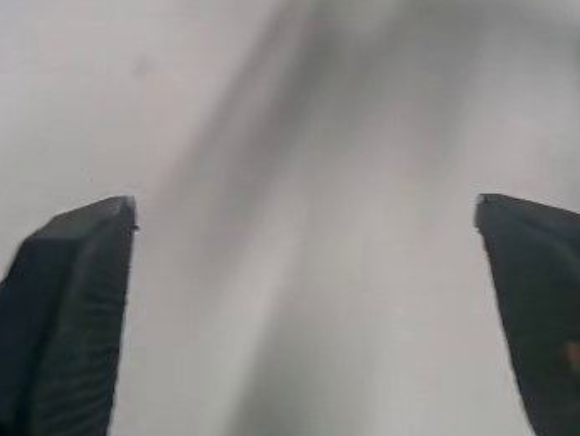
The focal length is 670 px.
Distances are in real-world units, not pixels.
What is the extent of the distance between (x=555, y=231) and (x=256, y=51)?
0.152m

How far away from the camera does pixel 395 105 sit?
9.09 inches

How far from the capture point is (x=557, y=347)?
80mm

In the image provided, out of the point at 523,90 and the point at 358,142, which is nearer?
the point at 358,142

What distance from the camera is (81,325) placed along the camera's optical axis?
2.88 inches

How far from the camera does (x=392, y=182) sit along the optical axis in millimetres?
206

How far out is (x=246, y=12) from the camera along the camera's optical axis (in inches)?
8.98

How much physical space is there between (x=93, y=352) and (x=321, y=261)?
102mm

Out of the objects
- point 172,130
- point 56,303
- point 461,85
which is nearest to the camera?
point 56,303

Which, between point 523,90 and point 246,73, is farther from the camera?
point 523,90

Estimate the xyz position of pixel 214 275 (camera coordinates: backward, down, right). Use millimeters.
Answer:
(-158, 13, -18)

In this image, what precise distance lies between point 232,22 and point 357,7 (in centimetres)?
6.4

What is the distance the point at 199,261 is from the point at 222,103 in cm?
5.8

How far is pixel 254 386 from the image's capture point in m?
0.146

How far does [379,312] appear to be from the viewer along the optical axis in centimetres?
17.2

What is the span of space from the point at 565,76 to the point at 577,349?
10.13 inches

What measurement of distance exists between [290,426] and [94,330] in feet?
0.249

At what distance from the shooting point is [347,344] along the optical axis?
162mm

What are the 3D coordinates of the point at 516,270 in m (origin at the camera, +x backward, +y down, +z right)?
(-0.092, 0.007, 0.030)

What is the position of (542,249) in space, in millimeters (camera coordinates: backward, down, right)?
(-83, 4, 31)

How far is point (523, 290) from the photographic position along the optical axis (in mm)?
89

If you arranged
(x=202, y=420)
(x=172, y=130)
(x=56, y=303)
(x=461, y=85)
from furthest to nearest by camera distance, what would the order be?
(x=461, y=85) → (x=172, y=130) → (x=202, y=420) → (x=56, y=303)

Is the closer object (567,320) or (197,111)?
(567,320)
